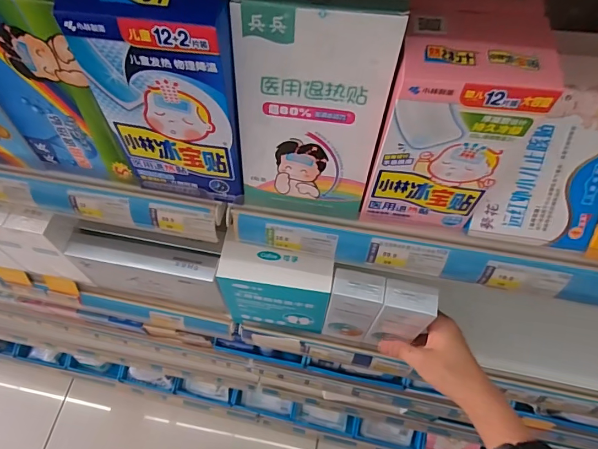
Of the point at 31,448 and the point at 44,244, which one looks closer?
the point at 44,244

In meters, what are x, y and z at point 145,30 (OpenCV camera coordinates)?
(-0.090, -0.112, 0.239)

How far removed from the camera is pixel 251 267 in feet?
1.403

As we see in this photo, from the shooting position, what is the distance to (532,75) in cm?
24.5

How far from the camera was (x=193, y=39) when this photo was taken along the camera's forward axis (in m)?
0.238

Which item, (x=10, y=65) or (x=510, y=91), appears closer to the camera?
(x=510, y=91)

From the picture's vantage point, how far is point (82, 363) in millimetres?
1057

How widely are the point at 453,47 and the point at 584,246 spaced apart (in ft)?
0.656

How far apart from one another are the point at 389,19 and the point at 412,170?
0.342 ft

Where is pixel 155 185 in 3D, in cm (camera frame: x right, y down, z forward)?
(-13.4, -3.5, 36.8)

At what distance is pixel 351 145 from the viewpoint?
30.5 centimetres

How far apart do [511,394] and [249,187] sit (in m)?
0.428

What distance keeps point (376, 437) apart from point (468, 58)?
40.19 inches

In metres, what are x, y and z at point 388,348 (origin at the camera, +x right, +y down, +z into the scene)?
(0.099, 0.141, 0.460)

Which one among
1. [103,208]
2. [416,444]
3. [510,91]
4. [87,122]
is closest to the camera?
[510,91]

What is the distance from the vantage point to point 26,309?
2.378 feet

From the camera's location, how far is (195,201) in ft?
1.226

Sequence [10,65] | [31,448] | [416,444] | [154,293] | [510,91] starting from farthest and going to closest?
[31,448]
[416,444]
[154,293]
[10,65]
[510,91]

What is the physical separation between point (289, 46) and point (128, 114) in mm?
130

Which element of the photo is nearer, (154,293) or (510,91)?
(510,91)

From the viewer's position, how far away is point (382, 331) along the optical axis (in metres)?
0.473

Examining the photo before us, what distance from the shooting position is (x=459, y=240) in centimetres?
35.6
